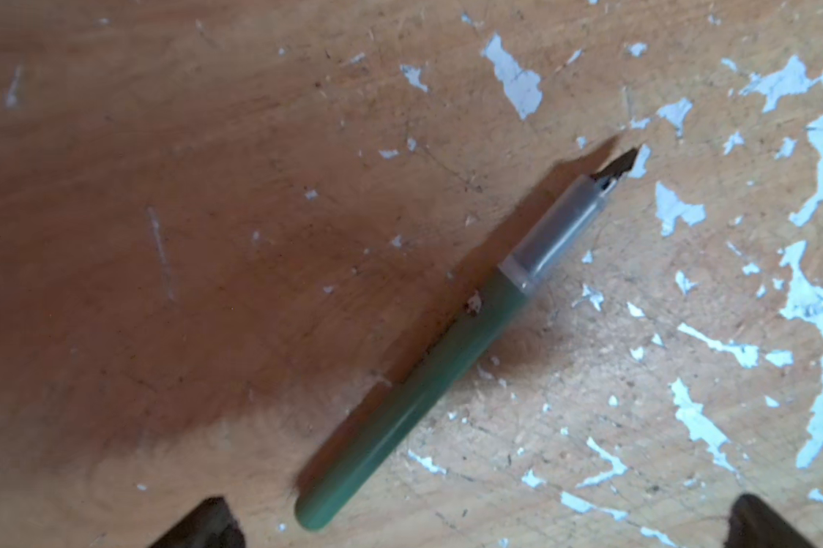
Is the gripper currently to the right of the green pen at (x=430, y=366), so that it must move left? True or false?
True.
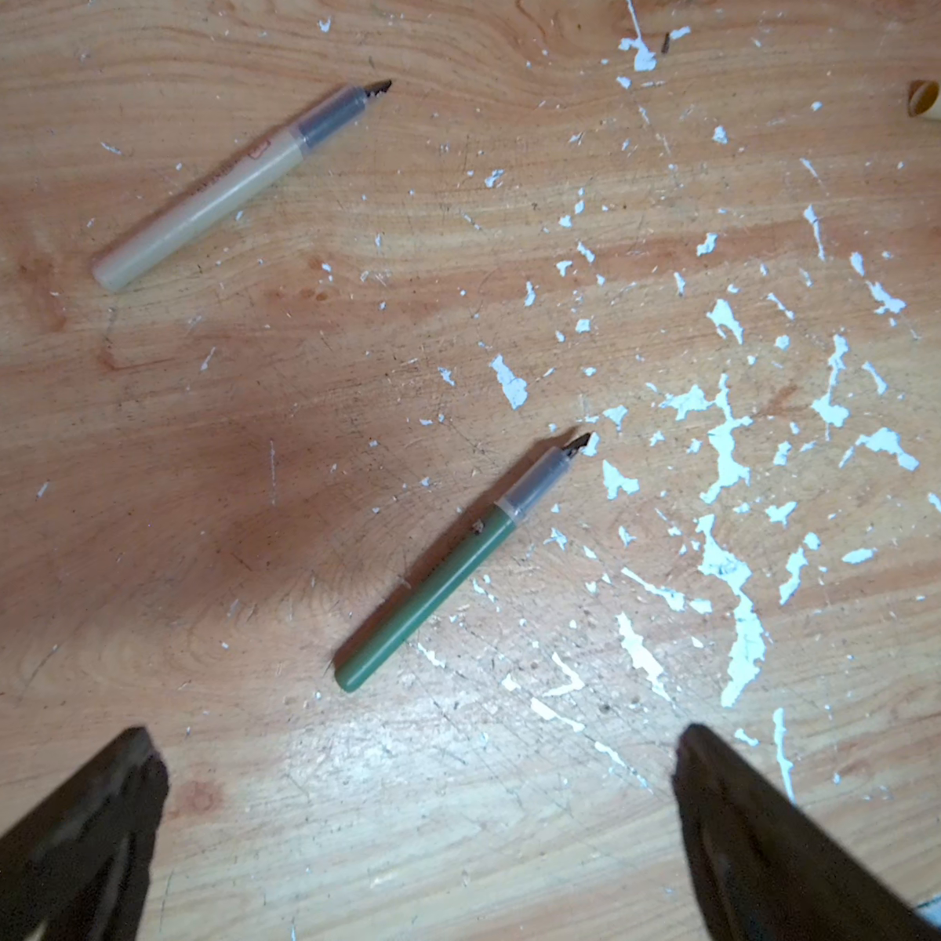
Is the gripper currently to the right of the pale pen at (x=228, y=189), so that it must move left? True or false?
True.
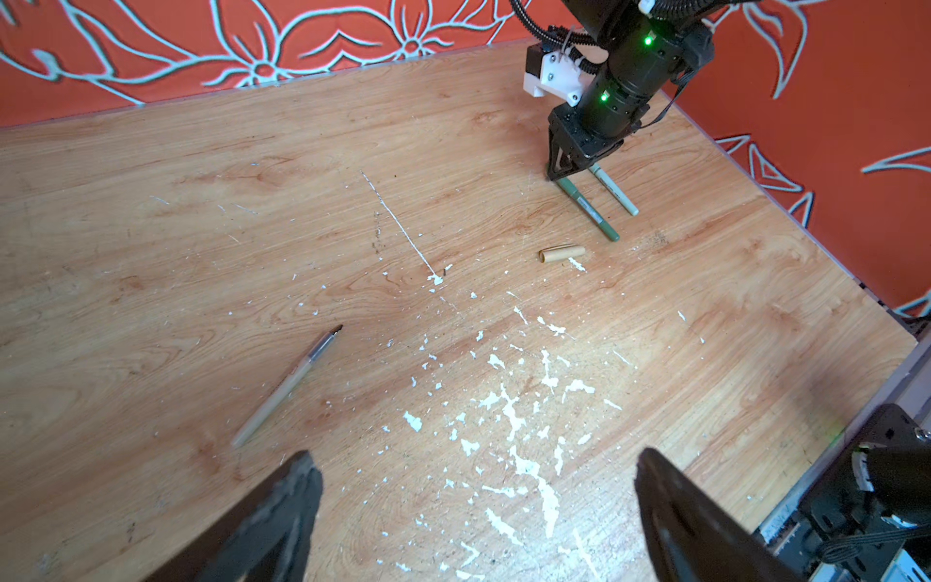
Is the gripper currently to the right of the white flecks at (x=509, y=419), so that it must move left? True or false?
False.
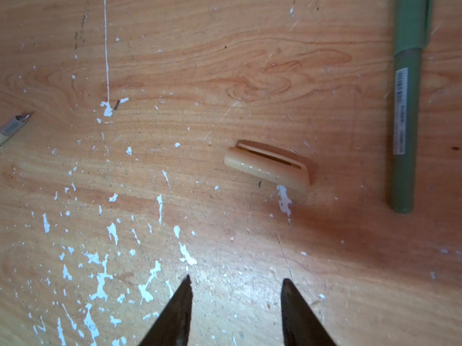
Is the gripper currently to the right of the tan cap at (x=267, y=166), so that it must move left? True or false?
False.
